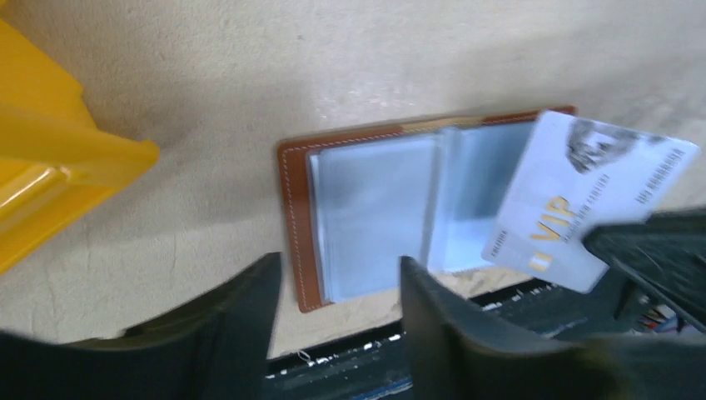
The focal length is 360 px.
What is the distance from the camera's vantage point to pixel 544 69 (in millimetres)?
178

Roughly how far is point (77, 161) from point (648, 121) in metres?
0.295

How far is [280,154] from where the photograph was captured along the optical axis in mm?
152

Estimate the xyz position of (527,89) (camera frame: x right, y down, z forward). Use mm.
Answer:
(86, -58, 181)

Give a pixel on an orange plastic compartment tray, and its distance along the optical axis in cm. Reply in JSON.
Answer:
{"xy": [59, 157], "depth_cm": 7.9}

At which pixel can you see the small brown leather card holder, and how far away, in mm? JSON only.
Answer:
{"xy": [375, 217], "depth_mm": 180}

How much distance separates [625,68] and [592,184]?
0.320ft

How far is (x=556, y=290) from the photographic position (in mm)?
298

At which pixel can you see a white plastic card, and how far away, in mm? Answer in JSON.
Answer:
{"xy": [582, 195], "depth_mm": 153}

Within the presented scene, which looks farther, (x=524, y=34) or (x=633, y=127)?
(x=633, y=127)

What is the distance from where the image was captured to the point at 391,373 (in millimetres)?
277

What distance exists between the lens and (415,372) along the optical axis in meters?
0.108

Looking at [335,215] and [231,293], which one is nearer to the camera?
[231,293]

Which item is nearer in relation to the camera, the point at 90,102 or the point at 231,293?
the point at 231,293

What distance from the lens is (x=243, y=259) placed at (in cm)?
17.7

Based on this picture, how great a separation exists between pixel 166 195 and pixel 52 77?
0.056 m

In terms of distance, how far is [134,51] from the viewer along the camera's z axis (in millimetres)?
117

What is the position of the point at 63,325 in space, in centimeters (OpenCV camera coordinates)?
(-13.6, 5.6, 16.3)

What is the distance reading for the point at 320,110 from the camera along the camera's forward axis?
0.150m

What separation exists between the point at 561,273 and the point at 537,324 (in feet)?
0.561
